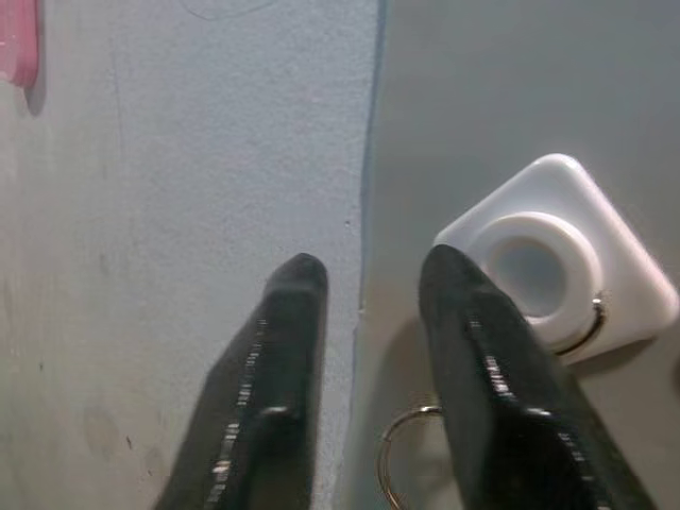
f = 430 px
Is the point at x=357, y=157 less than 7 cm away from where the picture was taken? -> no
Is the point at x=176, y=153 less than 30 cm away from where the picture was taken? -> yes
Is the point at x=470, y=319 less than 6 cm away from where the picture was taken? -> no
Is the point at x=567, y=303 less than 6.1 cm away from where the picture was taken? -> no
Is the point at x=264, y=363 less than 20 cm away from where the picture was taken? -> yes
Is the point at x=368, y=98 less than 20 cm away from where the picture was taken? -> yes
